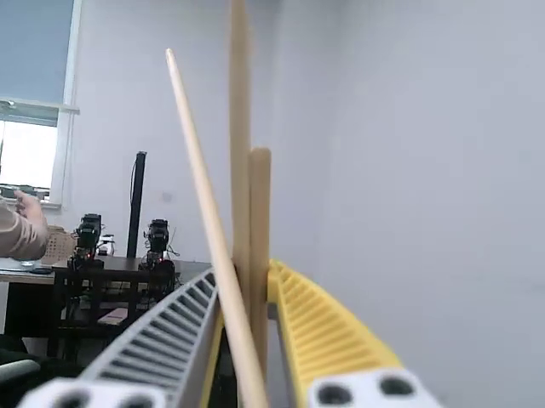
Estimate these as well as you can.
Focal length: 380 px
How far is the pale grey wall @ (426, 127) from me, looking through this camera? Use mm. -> Looks like 1179 mm.
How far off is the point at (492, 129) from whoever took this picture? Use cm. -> It's 97.6 cm away.
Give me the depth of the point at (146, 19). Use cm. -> Approximately 244.3 cm.
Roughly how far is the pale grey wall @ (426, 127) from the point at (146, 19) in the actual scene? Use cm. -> That's roughly 201.8 cm.
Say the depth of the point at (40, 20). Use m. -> 2.351 m, roughly.
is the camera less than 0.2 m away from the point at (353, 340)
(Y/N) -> Y
